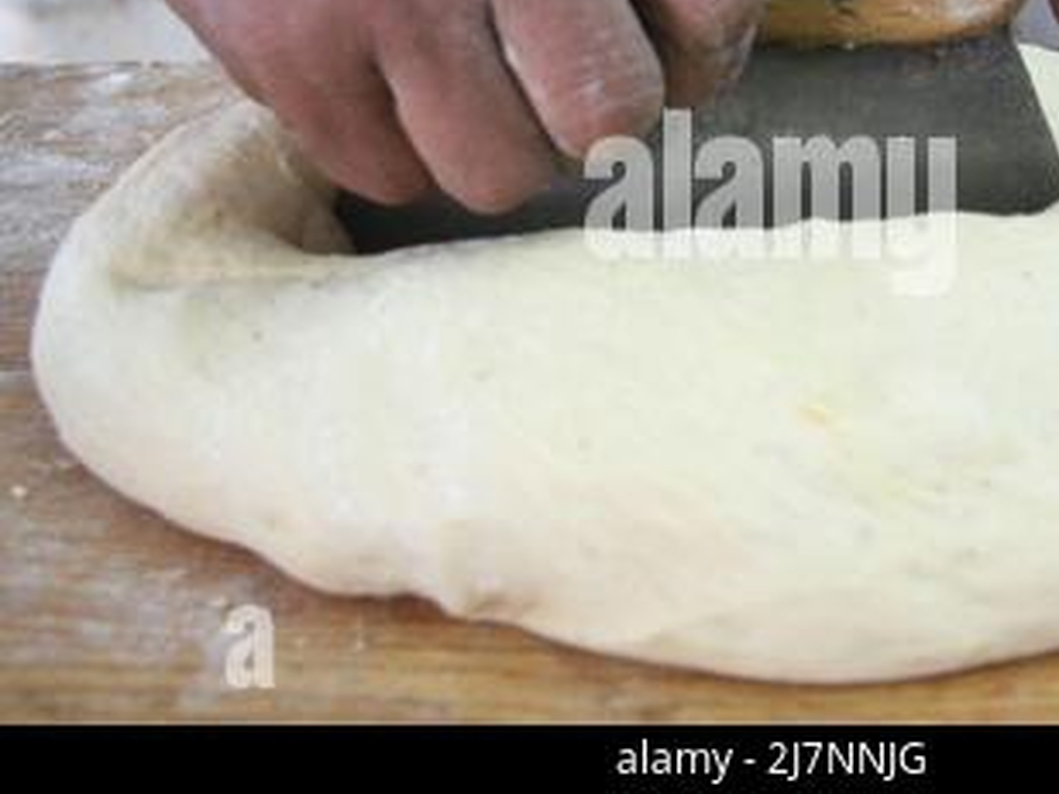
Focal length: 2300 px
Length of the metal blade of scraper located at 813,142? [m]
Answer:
about 0.159 meters
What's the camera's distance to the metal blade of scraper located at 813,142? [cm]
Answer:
about 51.6 centimeters
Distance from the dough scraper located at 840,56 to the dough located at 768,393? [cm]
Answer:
about 9.7 centimeters
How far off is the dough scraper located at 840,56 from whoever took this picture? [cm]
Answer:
about 52.1 centimeters
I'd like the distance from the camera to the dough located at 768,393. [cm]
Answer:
about 45.8 centimeters
